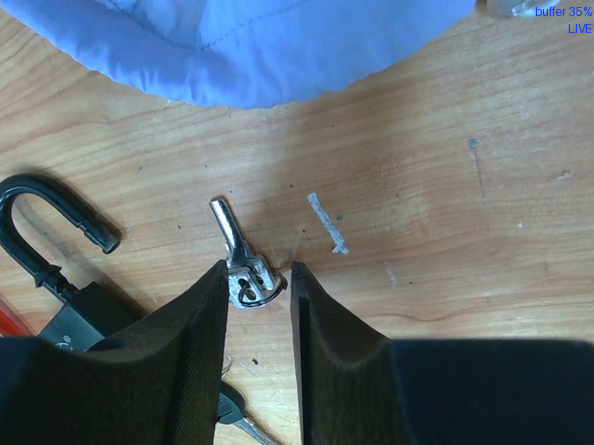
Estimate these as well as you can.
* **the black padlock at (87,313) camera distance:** 16.3 centimeters
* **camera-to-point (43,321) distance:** 20.9 centimeters
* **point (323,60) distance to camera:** 8.9 centimeters
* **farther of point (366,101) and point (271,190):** point (271,190)
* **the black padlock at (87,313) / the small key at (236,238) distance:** 7.4 centimeters
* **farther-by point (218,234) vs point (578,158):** 4.0 centimeters
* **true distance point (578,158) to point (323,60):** 7.6 centimeters
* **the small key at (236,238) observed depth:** 14.8 centimeters
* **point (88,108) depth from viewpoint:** 13.7 centimeters
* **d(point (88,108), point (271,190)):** 7.1 centimeters
